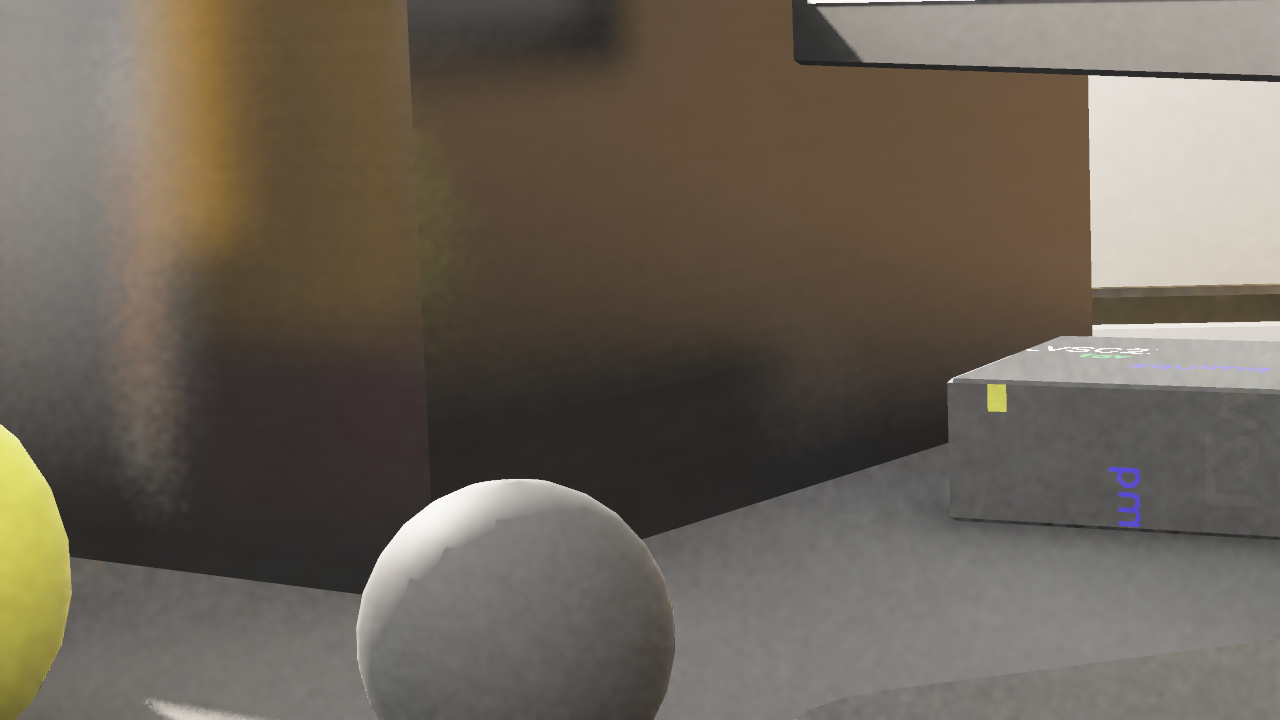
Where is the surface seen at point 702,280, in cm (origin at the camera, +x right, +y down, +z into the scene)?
(1.3, -1.6, 55.3)

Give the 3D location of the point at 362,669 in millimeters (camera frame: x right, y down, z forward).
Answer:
(-37, 41, 363)

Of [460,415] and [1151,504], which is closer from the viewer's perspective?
[460,415]

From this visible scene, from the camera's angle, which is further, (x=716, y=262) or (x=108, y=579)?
(x=716, y=262)

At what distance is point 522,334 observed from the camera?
0.507 meters

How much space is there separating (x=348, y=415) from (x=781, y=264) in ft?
0.390

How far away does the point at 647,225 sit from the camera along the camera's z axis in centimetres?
53.7

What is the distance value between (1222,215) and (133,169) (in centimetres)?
109.2

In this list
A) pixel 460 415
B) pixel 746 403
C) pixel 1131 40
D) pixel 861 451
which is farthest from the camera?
pixel 861 451

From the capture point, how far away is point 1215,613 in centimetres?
46.0

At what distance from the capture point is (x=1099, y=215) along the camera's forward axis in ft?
5.047

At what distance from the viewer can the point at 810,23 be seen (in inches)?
20.87

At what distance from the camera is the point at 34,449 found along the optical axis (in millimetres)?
547

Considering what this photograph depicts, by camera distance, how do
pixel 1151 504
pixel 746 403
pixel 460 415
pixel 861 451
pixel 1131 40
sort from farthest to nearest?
pixel 861 451 → pixel 746 403 → pixel 1151 504 → pixel 460 415 → pixel 1131 40

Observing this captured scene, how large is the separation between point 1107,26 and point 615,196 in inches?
5.25

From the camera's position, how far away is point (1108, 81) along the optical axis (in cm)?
152.7

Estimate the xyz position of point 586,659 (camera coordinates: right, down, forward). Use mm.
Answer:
(-7, 38, 351)

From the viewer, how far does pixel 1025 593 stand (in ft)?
1.577

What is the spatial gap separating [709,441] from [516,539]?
207 mm

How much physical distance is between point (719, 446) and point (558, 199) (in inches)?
2.93

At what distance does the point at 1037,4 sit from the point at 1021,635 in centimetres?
10.3

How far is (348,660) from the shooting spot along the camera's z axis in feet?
1.479

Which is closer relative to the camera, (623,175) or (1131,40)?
(1131,40)
